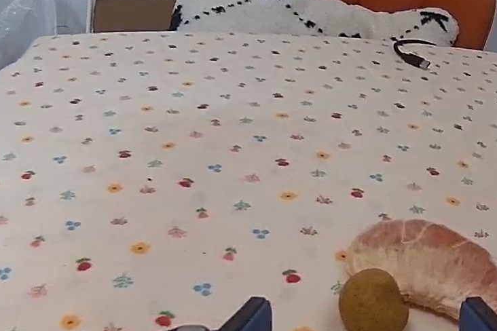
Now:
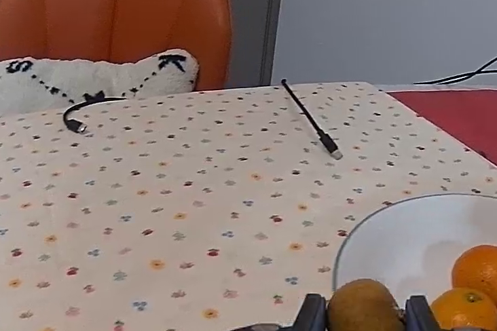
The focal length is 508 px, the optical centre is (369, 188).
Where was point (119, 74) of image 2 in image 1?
[377, 22]
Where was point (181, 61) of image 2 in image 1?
[444, 21]
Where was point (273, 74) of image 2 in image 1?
hidden
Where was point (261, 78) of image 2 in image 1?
hidden
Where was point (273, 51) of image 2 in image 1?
hidden
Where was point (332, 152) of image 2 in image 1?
out of view
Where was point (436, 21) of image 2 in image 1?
out of view
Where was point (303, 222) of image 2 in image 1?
out of view
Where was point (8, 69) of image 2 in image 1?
out of view
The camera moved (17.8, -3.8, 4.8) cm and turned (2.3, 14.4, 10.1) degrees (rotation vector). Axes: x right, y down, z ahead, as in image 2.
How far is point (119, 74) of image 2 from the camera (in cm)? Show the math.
In image 1: (377, 22)
Lens distortion: too large to triangulate
Depth ≈ 74.5 cm
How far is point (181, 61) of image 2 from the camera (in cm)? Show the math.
In image 1: (444, 21)
Lens distortion: too large to triangulate
Depth ≈ 77.3 cm
